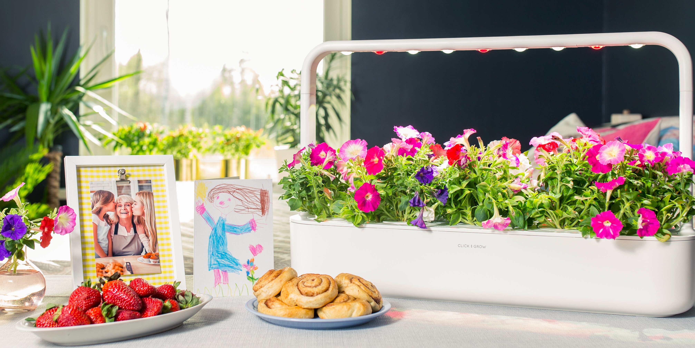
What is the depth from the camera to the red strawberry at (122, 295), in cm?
168.0
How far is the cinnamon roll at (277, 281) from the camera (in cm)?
177.1
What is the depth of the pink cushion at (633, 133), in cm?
417.4
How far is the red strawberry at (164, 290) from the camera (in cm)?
173.3
